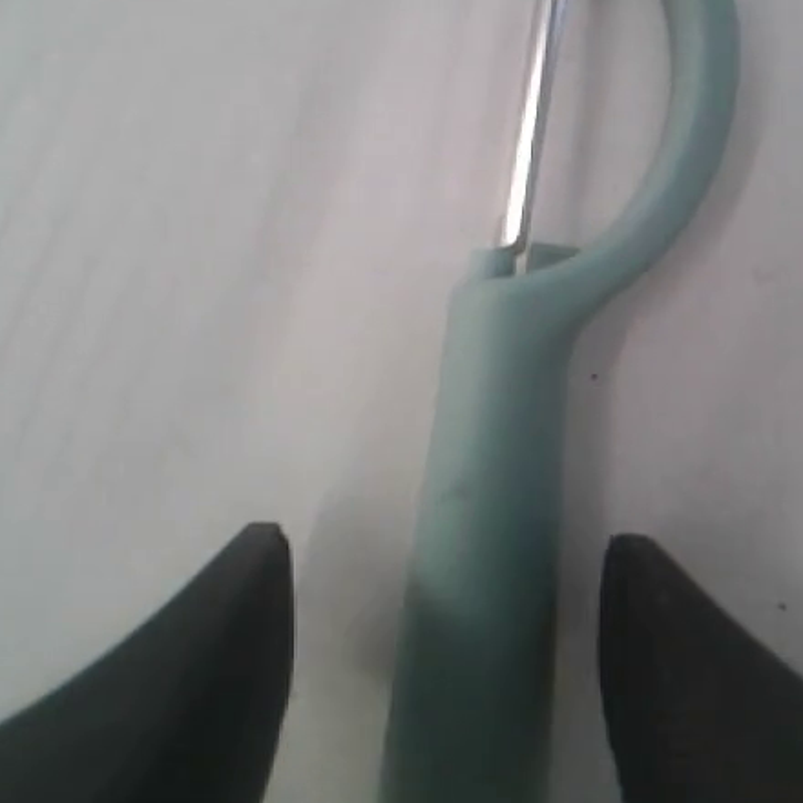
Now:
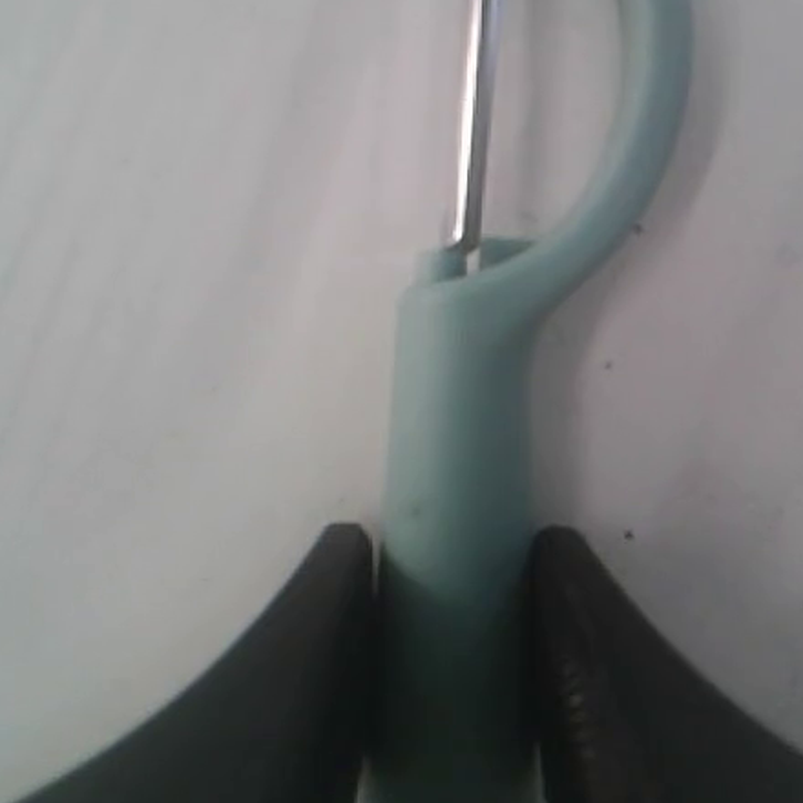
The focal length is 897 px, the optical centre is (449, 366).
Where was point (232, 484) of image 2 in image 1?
[245, 503]
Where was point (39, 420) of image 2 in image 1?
[65, 445]
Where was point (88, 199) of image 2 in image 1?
[115, 241]
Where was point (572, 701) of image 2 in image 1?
on the gripper
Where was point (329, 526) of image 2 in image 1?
moved
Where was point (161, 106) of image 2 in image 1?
[183, 157]
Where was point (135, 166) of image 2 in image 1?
[159, 211]
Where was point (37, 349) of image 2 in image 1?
[65, 379]
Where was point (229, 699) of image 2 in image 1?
on the gripper
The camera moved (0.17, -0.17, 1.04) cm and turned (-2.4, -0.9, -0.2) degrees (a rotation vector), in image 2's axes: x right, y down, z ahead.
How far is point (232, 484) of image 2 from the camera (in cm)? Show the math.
Same point in image 1: (245, 503)
Lens distortion: small
With the camera's turn undone = (245, 503) rotated by (2.4, 0.9, 0.2) degrees = (260, 464)
Parallax in x = 260 − 232 = 28 px
Pixels from centre = 260 − 449 = -189 px
Depth = (focal length × move right − pixels from centre × move ahead) / parallax = (897 × 0.17 − (-189) × 1.04) / 28 = (152.49 − (-196.56)) / 28 = 349.05 / 28 = 12.5 cm
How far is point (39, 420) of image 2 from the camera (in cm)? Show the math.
Same point in image 1: (65, 445)
Lens distortion: small
With the camera's turn undone = (65, 445) rotated by (2.4, 0.9, 0.2) degrees = (82, 406)
Parallax in x = 82 − 39 = 43 px
Pixels from centre = 82 − 449 = -367 px
Depth = (focal length × move right − pixels from centre × move ahead) / parallax = (897 × 0.17 − (-367) × 1.04) / 43 = (152.49 − (-381.68)) / 43 = 534.17 / 43 = 12.4 cm
